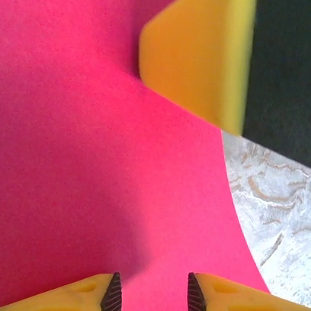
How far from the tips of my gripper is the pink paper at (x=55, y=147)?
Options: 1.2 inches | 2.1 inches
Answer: 2.1 inches
